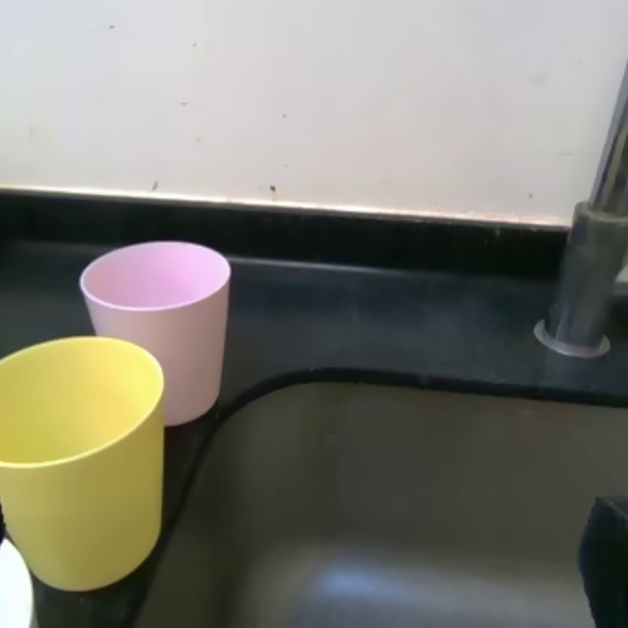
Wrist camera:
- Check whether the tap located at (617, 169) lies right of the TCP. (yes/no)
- Yes.
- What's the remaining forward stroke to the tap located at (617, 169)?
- 27.9 cm.
